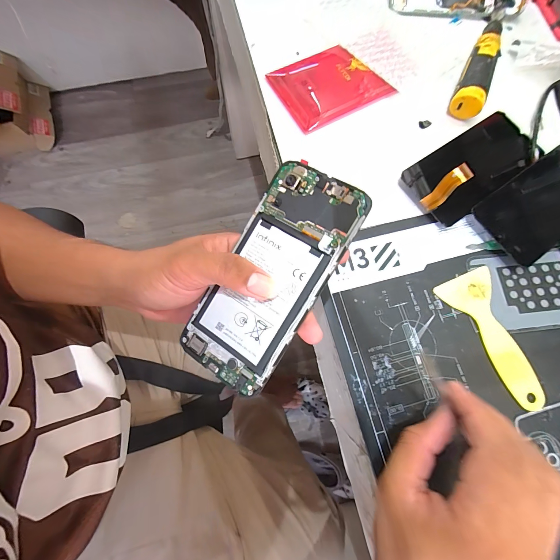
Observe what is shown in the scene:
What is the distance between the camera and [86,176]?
1.093m

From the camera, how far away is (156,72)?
3.983 feet

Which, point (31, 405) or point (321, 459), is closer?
point (31, 405)

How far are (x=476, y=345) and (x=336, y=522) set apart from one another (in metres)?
0.366

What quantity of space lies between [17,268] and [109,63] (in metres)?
1.238

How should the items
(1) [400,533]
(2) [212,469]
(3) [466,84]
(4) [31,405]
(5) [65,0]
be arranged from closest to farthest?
(1) [400,533] → (4) [31,405] → (3) [466,84] → (2) [212,469] → (5) [65,0]

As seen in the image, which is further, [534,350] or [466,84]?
[466,84]

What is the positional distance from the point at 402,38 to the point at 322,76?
97 mm

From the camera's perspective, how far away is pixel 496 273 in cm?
26.7

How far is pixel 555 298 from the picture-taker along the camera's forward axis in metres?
0.261

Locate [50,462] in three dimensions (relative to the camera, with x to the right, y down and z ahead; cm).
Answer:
(-19.9, 15.8, 24.4)

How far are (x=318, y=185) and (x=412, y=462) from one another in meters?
0.191

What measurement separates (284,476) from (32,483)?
0.343m

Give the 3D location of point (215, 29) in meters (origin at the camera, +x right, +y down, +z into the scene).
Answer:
(-0.167, -0.643, 0.724)

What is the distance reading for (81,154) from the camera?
1.107m

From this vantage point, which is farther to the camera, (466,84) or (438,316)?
(466,84)

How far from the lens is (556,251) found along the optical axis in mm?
272

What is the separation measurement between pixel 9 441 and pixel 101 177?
1.132m

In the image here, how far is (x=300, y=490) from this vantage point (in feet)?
1.459

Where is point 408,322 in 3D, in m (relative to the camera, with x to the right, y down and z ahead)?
(0.115, 0.038, 0.253)

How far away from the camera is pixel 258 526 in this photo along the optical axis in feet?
1.271

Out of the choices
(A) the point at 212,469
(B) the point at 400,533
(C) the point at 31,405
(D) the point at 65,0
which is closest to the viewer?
(B) the point at 400,533

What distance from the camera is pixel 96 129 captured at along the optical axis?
3.705ft
